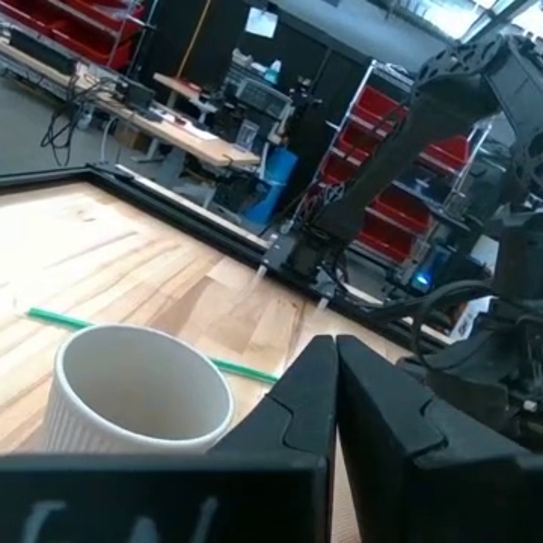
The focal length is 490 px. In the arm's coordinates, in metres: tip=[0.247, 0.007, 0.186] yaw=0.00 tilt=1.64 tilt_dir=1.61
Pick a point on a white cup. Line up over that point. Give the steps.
White cup: at (142, 395)
Where the gripper would land: below the picture
Gap right in the picture ≈ -0.042 m
Gap up in the picture ≈ 0.133 m
Picture right, in the arm's axes = (cos(yaw), sin(yaw)) = (cos(0.00), sin(0.00)) = (1.000, 0.000)
Picture up, in the arm's axes = (-sin(yaw), cos(yaw)) = (0.000, 1.000)
Move = gap right × picture right + gap up × picture up = -0.042 × (1.000, 0.000) + 0.133 × (0.000, 1.000) = (-0.042, 0.133) m
New position = tip + move = (0.247, 0.007) + (-0.042, 0.133) = (0.205, 0.140) m
Distance to move = √((-0.042)² + 0.133²) = 0.139 m
Lined up to begin with (within 0.02 m)? 0.139 ≥ 0.02, so no
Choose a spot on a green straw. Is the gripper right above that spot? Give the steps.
Green straw: at (55, 319)
Where the gripper would land: below the picture
Gap right in the picture ≈ -0.145 m
Gap up in the picture ≈ 0.290 m
Picture right, in the arm's axes = (cos(yaw), sin(yaw)) = (cos(0.00), sin(0.00)) = (1.000, 0.000)
Picture up, in the arm's axes = (-sin(yaw), cos(yaw)) = (0.000, 1.000)
Move = gap right × picture right + gap up × picture up = -0.145 × (1.000, 0.000) + 0.290 × (0.000, 1.000) = (-0.145, 0.290) m
New position = tip + move = (0.247, 0.007) + (-0.145, 0.290) = (0.102, 0.297) m
Distance to move = √((-0.145)² + 0.290²) = 0.324 m
Lined up (within 0.02 m)? 0.324 ≥ 0.02, so no
